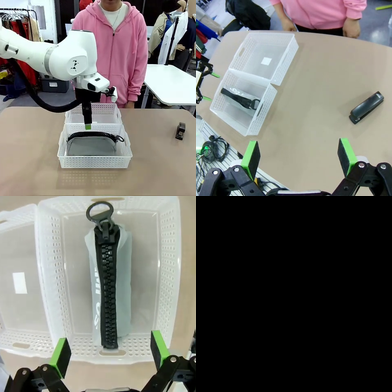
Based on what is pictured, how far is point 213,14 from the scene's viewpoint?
359.8cm

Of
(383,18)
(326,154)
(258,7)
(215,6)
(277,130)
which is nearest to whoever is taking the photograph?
(326,154)

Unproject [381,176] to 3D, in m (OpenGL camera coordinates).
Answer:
(0.057, -0.051, -0.075)

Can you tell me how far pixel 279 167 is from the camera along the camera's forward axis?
0.478 m

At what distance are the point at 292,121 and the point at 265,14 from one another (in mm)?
2032

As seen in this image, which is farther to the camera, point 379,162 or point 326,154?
point 326,154

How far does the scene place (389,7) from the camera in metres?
1.431

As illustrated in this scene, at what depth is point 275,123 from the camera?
54.0 cm

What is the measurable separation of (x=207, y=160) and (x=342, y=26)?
1109 mm

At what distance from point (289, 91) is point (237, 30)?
5.940 ft

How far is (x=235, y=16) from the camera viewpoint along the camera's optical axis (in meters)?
1.830

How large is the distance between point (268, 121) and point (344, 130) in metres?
0.279

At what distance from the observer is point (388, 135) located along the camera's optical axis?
0.366 meters

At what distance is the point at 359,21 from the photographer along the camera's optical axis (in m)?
1.571

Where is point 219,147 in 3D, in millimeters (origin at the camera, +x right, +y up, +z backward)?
(-470, -309, -815)

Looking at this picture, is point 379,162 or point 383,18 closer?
point 379,162

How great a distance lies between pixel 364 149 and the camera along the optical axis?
38.4 cm

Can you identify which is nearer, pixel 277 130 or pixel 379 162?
pixel 379 162

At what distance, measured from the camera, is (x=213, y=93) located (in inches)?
30.79

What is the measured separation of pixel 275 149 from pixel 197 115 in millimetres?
2252

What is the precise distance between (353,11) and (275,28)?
1.896m

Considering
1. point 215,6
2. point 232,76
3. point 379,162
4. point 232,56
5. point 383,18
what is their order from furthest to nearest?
1. point 215,6
2. point 383,18
3. point 232,56
4. point 232,76
5. point 379,162

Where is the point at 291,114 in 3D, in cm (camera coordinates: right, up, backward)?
(-0.8, -5.7, -52.3)
